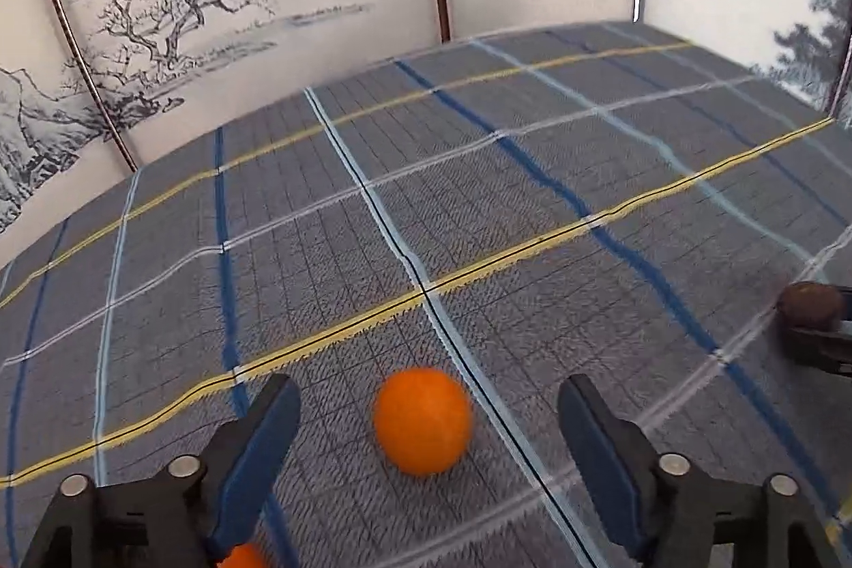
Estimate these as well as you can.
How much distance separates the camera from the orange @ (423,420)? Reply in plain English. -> The estimated depth of the orange @ (423,420) from the camera is 13.5 cm.
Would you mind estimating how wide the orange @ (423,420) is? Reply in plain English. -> The real-world width of the orange @ (423,420) is close to 3.5 cm.
